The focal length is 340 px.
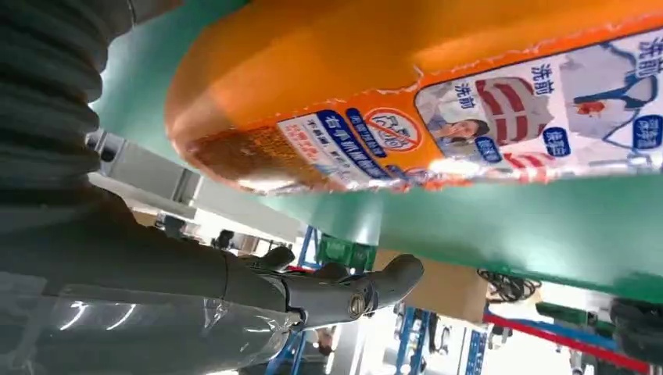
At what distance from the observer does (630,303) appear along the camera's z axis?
1.849 ft

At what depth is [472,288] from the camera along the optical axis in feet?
2.25

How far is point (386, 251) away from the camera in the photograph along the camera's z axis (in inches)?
31.18

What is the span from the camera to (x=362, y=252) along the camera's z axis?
284.6 cm
